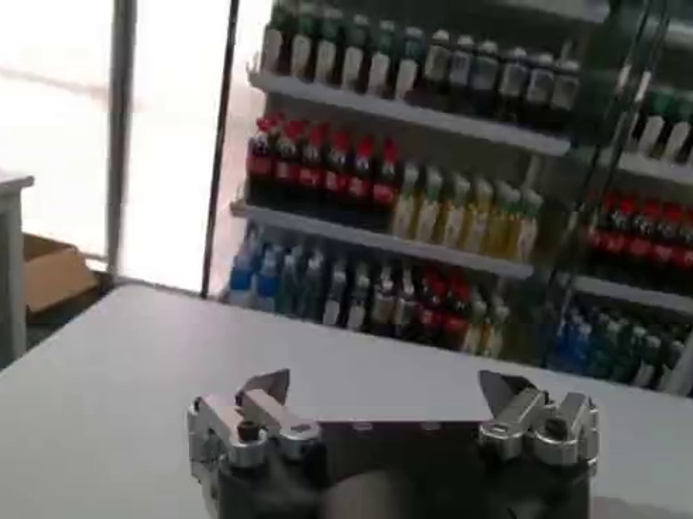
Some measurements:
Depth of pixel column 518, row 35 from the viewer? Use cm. 147.7
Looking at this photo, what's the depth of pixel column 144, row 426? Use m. 0.385
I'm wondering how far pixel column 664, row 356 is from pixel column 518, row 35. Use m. 1.105
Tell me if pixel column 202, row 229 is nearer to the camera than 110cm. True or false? False
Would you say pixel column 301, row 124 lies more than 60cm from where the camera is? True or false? True
